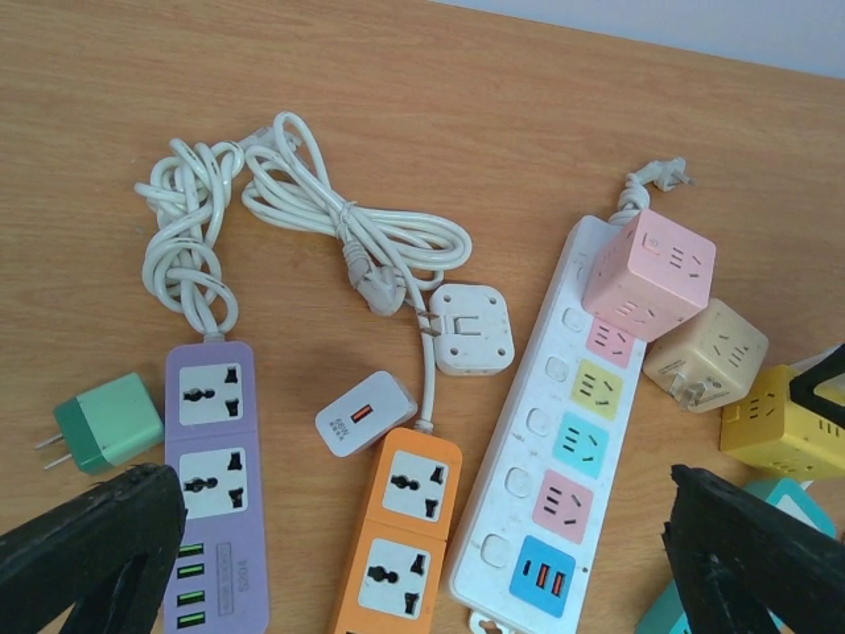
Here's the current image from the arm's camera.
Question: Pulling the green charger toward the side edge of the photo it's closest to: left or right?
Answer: Left.

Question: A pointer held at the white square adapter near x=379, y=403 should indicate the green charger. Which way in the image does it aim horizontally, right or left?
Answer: Left.

